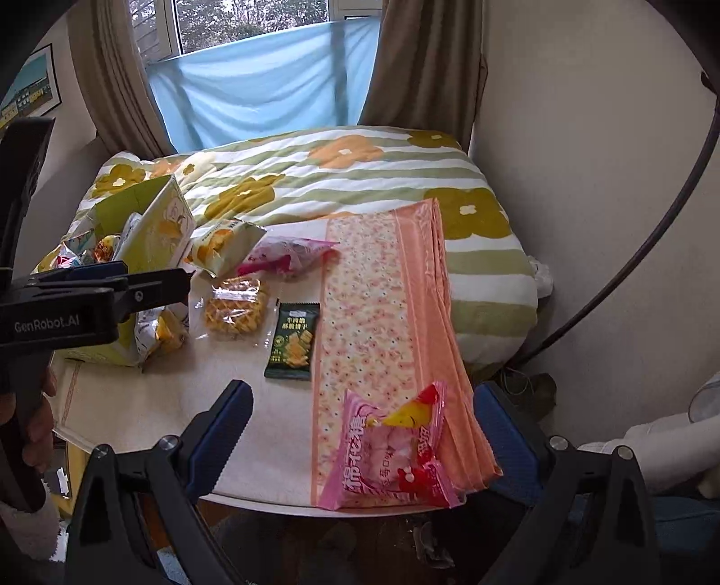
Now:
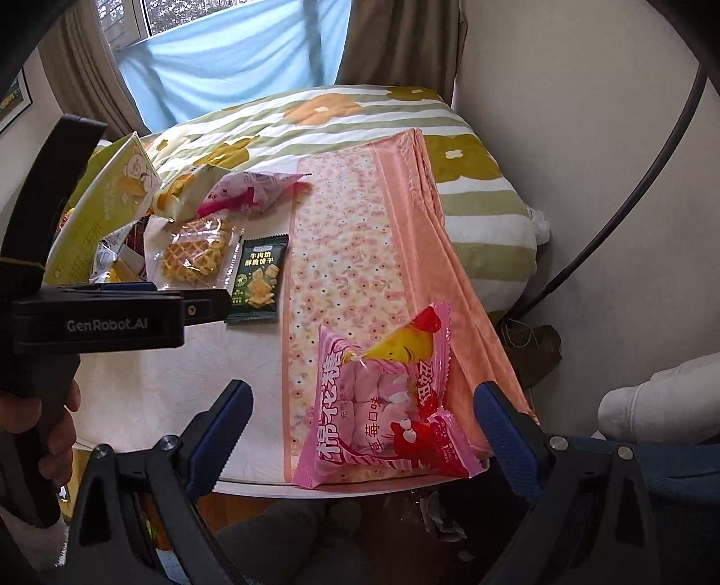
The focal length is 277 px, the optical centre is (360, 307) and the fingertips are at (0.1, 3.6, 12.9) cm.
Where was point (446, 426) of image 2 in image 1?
[435, 472]
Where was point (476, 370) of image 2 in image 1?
[461, 435]
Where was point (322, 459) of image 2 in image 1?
[346, 490]
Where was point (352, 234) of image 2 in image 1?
[374, 307]
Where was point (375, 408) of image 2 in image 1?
[387, 458]
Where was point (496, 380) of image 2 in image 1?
[474, 444]
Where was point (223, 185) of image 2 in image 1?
[263, 251]
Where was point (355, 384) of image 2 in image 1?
[371, 435]
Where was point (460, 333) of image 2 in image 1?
[452, 406]
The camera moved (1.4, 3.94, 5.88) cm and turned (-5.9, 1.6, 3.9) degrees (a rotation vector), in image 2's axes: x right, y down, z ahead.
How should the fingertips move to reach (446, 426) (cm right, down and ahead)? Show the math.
Same point in image 1: (435, 472)
Lens distortion: too large to triangulate
Estimated depth ~ 13.5 cm
Right of the camera ~ 4.6 cm
Down from the camera ~ 6.5 cm
From the fingertips = (right, down, depth) - fingertips = (4.6, 6.5, 13.5) - (0.1, 3.6, 12.9) = (4.5, 2.9, 0.6) cm
Would the fingertips close on that exact spot? no
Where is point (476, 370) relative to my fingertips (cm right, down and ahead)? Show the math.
Same point in image 1: (461, 435)
Lens distortion: too large to triangulate
Estimated depth ~ 14.7 cm
Right of the camera ~ 6.7 cm
Down from the camera ~ 3.7 cm
From the fingertips = (right, down, depth) - fingertips = (6.7, 3.7, 14.7) - (0.1, 3.6, 12.9) = (6.6, 0.1, 1.8) cm
Would the fingertips close on that exact spot? no
